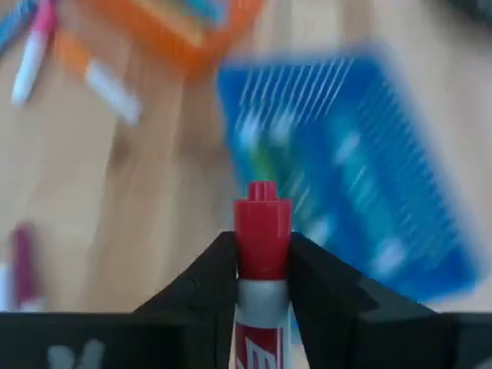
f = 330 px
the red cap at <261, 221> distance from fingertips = 1.7 cm
